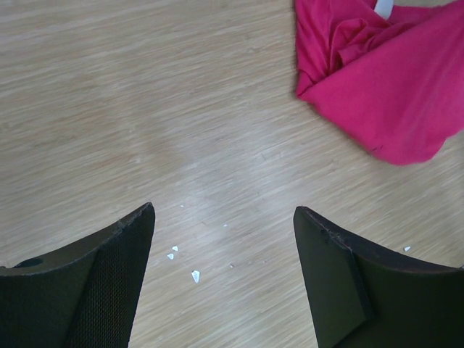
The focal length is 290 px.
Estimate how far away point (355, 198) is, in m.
0.414
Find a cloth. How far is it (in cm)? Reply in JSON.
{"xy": [382, 77], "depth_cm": 35.2}
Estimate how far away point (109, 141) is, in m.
0.300
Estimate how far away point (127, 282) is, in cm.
10.9
